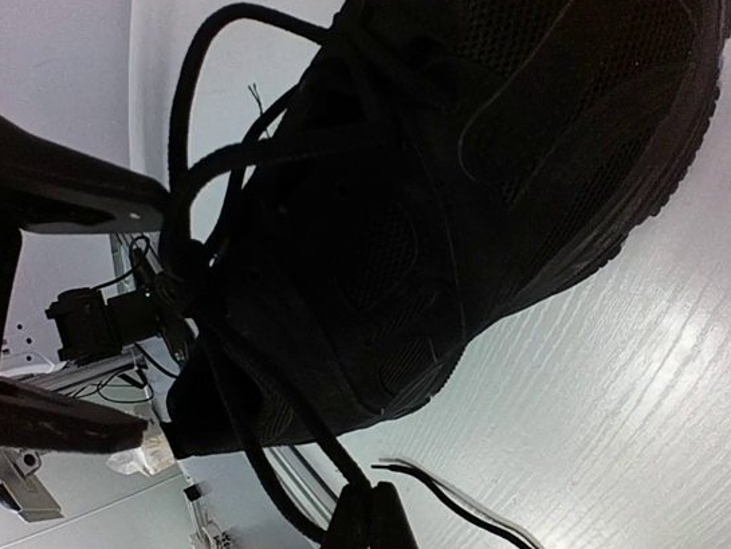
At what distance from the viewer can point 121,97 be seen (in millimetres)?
519

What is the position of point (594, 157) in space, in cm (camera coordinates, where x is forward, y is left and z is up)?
(8.9, -4.9, 2.5)

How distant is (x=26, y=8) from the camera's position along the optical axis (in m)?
0.371

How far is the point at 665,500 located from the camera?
0.137 metres

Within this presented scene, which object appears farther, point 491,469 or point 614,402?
point 491,469

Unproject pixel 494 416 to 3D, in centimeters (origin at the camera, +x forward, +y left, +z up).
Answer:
(19.6, -5.8, -6.4)

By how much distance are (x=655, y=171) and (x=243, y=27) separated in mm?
266

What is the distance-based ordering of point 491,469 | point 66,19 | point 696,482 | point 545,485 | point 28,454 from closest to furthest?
point 696,482
point 545,485
point 491,469
point 66,19
point 28,454

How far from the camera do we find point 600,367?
15.0 centimetres

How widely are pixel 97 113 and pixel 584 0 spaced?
2.003 ft

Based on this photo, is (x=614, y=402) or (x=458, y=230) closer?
(x=458, y=230)

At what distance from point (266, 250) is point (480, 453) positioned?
0.157 m

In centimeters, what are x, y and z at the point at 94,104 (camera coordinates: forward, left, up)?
(50.0, 35.1, 21.8)

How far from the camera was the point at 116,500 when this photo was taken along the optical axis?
1502 mm

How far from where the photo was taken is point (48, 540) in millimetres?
1329

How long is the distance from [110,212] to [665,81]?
0.428 feet

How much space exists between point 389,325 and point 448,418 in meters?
0.126

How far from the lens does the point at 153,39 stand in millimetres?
407

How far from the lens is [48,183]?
80 millimetres

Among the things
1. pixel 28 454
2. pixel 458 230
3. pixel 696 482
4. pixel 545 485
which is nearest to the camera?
pixel 458 230

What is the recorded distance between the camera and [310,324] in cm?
11.4

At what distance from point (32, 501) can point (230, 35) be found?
2.715 feet
